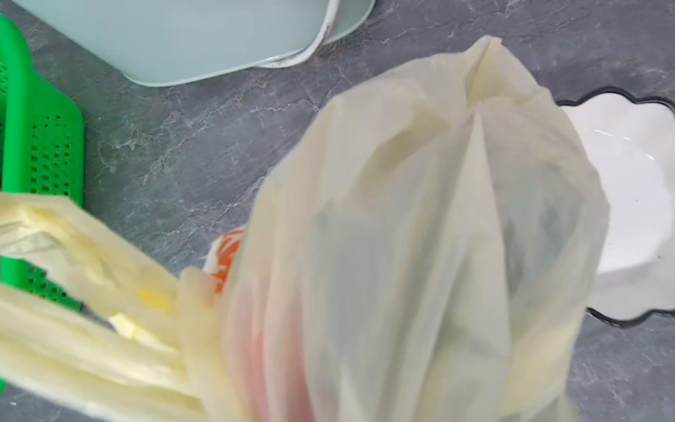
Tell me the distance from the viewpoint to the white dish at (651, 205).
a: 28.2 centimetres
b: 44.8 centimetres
a

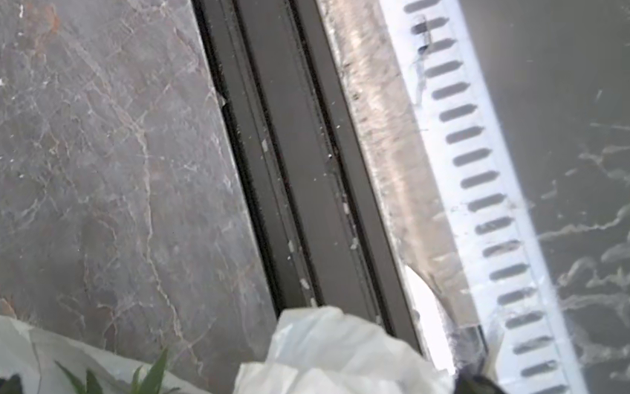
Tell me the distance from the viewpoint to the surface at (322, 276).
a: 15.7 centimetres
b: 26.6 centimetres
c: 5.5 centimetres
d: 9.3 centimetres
b

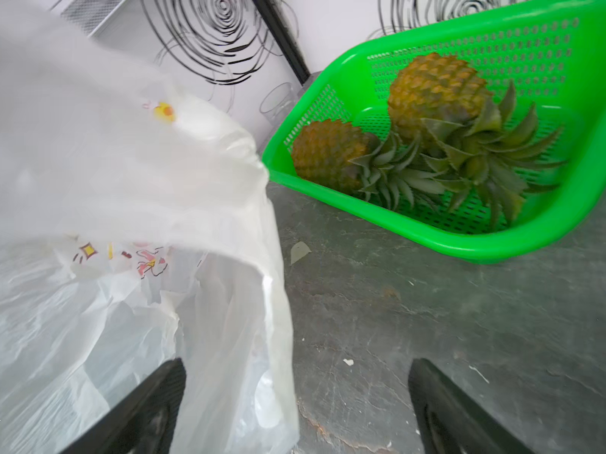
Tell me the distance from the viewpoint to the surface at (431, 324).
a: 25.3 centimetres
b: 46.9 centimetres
a

